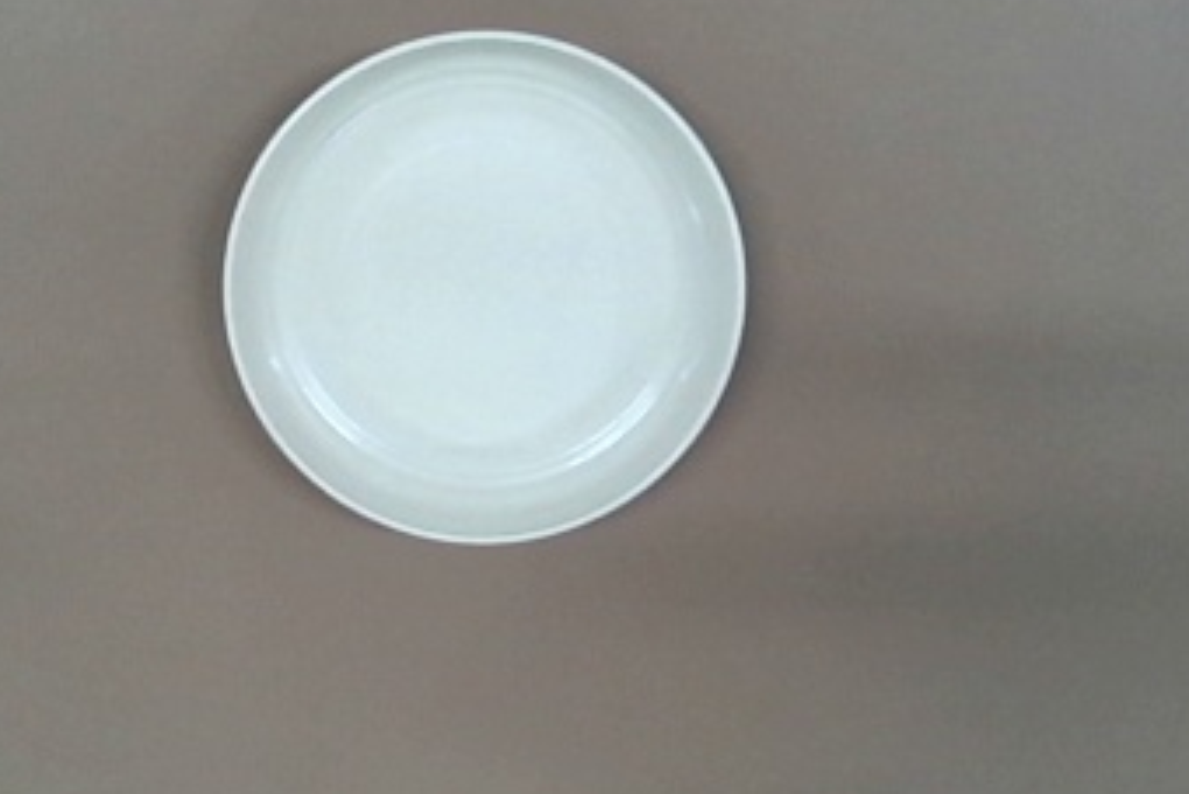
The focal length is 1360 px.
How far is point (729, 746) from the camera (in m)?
0.60
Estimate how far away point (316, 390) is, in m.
0.54
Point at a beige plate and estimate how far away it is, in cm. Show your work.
Pixel: (480, 288)
Edge pixels: (222, 288), (746, 288)
Apparent size = 746 - 222 = 524 px
True size ≈ 20.0 cm
Distance = focal length * true size / apparent size = 1360 * 20.0 / 524 = 51.9 cm
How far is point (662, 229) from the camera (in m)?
0.52
